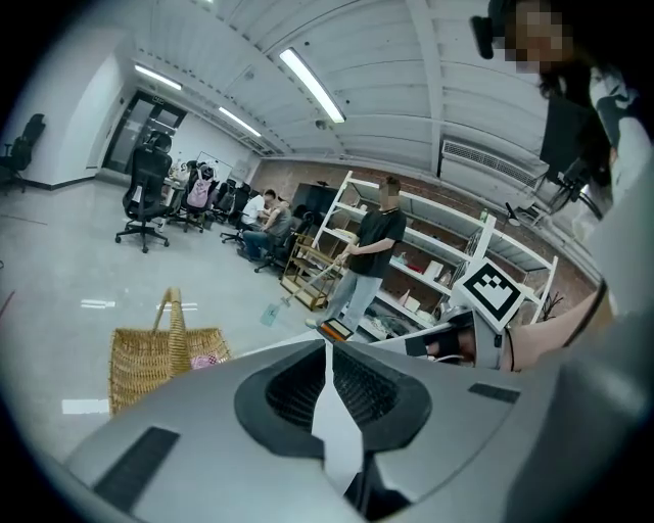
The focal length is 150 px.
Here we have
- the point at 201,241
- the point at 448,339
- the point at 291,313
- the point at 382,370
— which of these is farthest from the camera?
the point at 201,241

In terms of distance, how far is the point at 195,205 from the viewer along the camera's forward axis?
1.894 meters

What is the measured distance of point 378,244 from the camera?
1181mm

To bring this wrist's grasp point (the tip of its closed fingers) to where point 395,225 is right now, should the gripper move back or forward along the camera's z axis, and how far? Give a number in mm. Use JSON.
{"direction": "forward", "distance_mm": 1058}

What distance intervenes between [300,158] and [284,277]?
10.827 ft

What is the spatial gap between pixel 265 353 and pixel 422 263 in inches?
95.43

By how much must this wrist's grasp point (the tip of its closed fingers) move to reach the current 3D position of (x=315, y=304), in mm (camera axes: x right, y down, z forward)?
(-181, 436, 1730)

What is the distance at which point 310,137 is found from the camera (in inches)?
116.63

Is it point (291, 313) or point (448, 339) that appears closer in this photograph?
point (448, 339)

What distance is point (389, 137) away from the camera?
201.0cm

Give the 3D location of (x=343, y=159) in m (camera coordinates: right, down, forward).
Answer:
(0.302, -2.210, 2.866)

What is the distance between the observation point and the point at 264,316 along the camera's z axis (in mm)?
1350

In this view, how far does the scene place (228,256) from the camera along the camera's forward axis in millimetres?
2072

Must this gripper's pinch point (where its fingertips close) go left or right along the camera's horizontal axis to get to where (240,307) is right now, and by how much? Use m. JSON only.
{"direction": "left", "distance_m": 0.833}

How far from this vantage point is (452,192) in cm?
190.3

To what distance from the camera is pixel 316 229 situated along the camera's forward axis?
2682mm

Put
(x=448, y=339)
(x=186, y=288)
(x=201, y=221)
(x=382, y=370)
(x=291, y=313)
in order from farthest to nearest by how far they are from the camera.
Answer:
(x=201, y=221)
(x=291, y=313)
(x=186, y=288)
(x=448, y=339)
(x=382, y=370)

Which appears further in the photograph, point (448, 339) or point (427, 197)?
point (427, 197)

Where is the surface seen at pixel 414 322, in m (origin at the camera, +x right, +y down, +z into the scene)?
(1.235, 0.838, 2.008)

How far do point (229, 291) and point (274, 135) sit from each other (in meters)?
4.200

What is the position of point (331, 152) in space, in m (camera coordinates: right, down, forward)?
(0.049, -2.591, 3.096)

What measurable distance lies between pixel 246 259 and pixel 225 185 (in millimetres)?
2379

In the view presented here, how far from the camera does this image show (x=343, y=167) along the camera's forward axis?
9.686ft

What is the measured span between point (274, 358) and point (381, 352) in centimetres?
6.3

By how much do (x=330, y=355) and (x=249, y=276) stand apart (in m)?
1.663

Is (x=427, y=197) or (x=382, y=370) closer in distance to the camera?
(x=382, y=370)

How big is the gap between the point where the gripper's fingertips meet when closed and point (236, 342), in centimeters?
117.7
